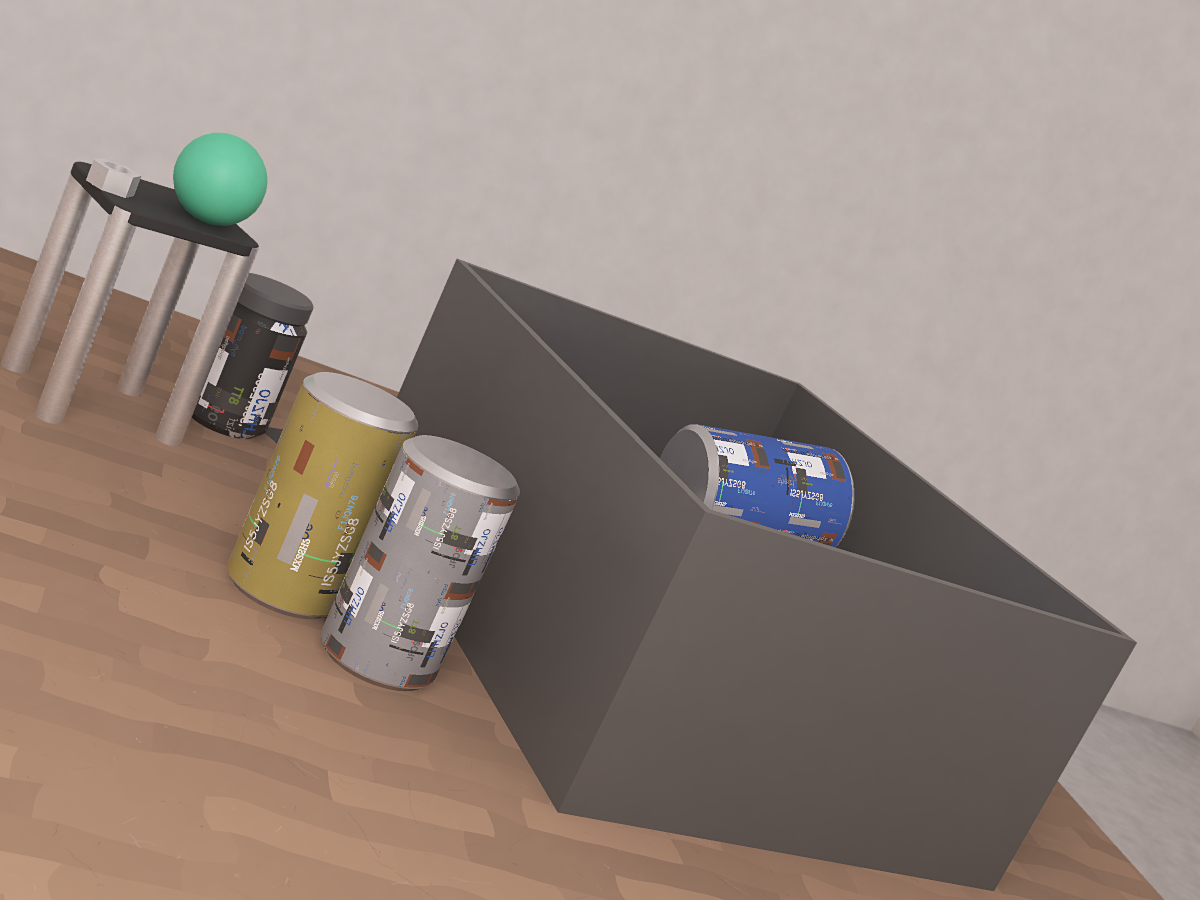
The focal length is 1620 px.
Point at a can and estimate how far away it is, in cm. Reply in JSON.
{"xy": [318, 494], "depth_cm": 84.8}
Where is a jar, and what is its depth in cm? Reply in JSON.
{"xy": [254, 359], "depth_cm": 107.4}
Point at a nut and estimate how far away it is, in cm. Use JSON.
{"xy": [113, 178], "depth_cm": 96.1}
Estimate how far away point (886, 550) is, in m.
1.093
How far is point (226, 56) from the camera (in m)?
3.257
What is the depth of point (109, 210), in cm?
94.8
